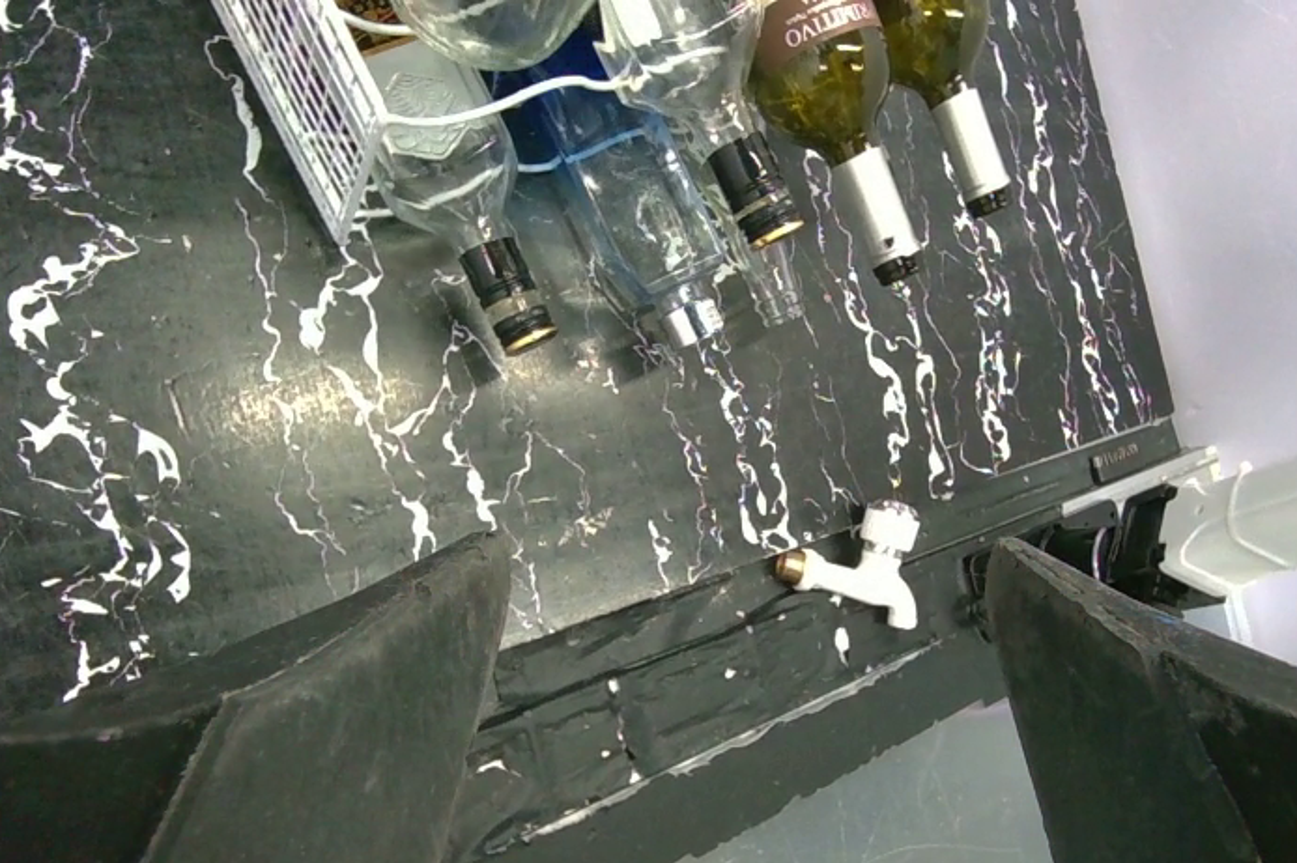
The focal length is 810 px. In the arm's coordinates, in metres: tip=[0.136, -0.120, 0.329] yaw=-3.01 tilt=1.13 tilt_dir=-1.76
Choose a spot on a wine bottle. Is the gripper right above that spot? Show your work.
Wine bottle: pixel (939, 73)
Going straight down, the gripper lands at: (406, 571)
Gap right in the picture: about 0.234 m
Gap up in the picture: about 0.278 m
Picture right, in the arm's axes = (cos(yaw), sin(yaw)) = (cos(-3.01), sin(-3.01)) = (-0.991, -0.131)
Picture up, in the arm's axes = (-sin(yaw), cos(yaw)) = (0.131, -0.991)
Move = gap right * picture right + gap up * picture up = 0.234 * (-0.991, -0.131) + 0.278 * (0.131, -0.991) = (-0.195, -0.306) m
Target = tip + move = (0.136, -0.120) + (-0.195, -0.306) = (-0.059, -0.426) m
Length of the move = sqrt((-0.195)^2 + (-0.306)^2) = 0.363 m
Lined up (within 0.02 m)? 0.363 >= 0.02, so no
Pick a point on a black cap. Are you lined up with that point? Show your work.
Black cap: pixel (746, 172)
Going straight down, the gripper lands at: (406, 571)
Gap right in the picture: about 0.104 m
Gap up in the picture: about 0.178 m
Picture right, in the arm's axes = (cos(yaw), sin(yaw)) = (cos(-3.01), sin(-3.01)) = (-0.991, -0.131)
Picture up, in the arm's axes = (-sin(yaw), cos(yaw)) = (0.131, -0.991)
Move = gap right * picture right + gap up * picture up = 0.104 * (-0.991, -0.131) + 0.178 * (0.131, -0.991) = (-0.080, -0.190) m
Target = tip + move = (0.136, -0.120) + (-0.080, -0.190) = (0.056, -0.310) m
Length of the move = sqrt((-0.080)^2 + (-0.190)^2) = 0.206 m
Lined up (within 0.02 m)? 0.206 >= 0.02, so no
